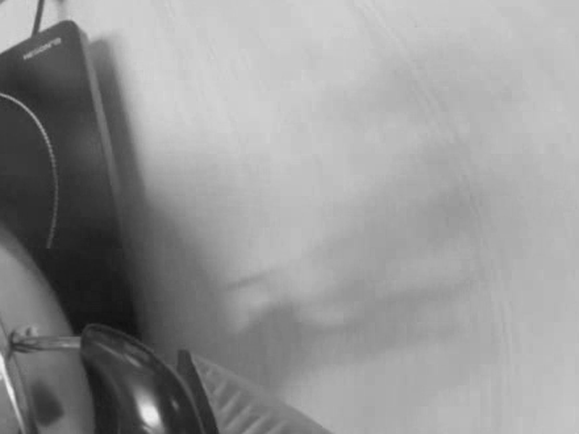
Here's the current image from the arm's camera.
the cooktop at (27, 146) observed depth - 24.3 cm
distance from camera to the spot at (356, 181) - 27.7 cm
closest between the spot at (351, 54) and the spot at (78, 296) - the spot at (78, 296)
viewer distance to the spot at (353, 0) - 29.8 cm
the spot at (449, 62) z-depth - 28.4 cm
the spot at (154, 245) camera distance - 28.2 cm
